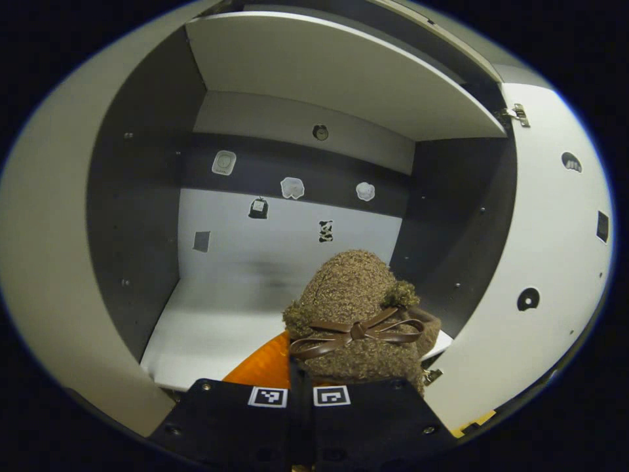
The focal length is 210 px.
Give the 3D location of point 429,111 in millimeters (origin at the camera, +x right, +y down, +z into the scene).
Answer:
(208, -250, 267)

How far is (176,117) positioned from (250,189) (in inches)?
7.72

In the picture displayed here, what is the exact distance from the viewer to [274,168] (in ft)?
1.172

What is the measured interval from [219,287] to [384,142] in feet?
1.642

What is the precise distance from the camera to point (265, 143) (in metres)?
0.337

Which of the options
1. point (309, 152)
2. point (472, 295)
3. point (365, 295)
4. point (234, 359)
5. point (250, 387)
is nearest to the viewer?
point (250, 387)

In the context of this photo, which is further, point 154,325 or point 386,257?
point 386,257

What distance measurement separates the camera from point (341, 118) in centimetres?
37.2

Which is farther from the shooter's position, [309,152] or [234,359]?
[309,152]

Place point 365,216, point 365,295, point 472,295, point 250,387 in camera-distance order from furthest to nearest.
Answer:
point 365,216 > point 472,295 > point 365,295 > point 250,387

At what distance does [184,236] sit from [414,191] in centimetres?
51.9

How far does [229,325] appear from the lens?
0.260 metres

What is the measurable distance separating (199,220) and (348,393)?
37.0cm

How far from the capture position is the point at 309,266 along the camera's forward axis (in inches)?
17.50

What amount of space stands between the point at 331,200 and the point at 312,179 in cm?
6.4

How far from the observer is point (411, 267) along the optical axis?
45.0cm

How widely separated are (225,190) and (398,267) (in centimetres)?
43.7

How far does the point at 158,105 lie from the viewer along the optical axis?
0.136 m

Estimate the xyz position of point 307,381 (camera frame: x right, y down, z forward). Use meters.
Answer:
(-0.002, 0.076, 0.075)

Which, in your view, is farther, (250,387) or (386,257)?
(386,257)

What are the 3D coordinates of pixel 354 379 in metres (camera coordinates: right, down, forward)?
(0.021, 0.081, 0.081)

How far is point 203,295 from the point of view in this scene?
318mm

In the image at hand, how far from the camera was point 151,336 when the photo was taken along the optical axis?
183 millimetres
